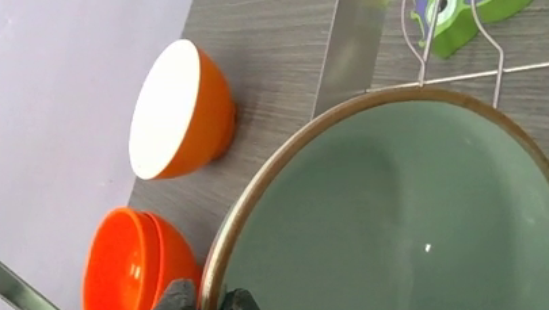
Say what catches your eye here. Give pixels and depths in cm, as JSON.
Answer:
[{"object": "teal bowl", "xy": [401, 249], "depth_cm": 18.7}]

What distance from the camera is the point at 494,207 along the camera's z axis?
181mm

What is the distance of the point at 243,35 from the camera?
0.521 meters

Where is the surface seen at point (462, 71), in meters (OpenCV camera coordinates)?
(0.095, -0.042, 0.316)

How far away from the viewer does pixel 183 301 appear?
12.3 centimetres

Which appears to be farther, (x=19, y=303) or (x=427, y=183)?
(x=19, y=303)

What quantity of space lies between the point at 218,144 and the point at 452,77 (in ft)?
0.680

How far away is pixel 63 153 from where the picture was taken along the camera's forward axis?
2.177 feet

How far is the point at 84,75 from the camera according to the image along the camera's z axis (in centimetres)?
66.4

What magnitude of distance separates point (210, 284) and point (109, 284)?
14.85 inches

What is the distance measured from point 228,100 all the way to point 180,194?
0.109 metres

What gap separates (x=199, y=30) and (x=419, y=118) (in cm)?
46.6

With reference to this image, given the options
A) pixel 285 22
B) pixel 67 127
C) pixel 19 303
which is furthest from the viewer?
pixel 67 127

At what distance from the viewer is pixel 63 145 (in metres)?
0.662

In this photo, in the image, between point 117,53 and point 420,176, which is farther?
point 117,53

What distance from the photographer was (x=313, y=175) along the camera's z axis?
0.166 m

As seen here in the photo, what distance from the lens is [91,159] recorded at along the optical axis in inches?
26.86

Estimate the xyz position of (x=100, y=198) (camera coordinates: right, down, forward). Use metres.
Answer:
(-0.211, 0.053, 0.697)
